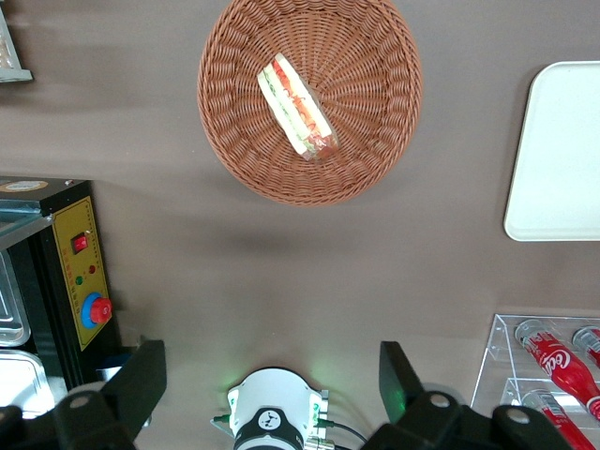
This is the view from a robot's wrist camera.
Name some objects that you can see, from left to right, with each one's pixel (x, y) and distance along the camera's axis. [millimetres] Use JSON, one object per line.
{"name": "wrapped sandwich", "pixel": [308, 131], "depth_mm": 424}
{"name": "round wicker basket", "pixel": [360, 58], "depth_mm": 490}
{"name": "clear plastic bin", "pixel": [507, 372], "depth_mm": 695}
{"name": "white rectangular tray", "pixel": [554, 195], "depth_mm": 567}
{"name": "red soda bottle", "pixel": [567, 371], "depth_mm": 536}

